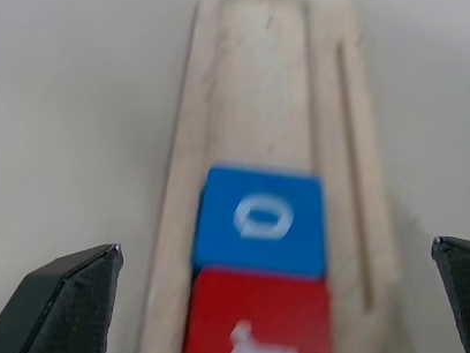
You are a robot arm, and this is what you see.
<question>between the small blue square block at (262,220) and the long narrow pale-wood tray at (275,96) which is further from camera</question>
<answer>long narrow pale-wood tray</answer>
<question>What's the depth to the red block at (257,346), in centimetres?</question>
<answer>9.8</answer>
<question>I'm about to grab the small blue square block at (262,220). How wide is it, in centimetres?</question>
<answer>3.1</answer>
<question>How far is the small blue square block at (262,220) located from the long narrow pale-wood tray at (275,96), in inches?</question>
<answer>2.2</answer>
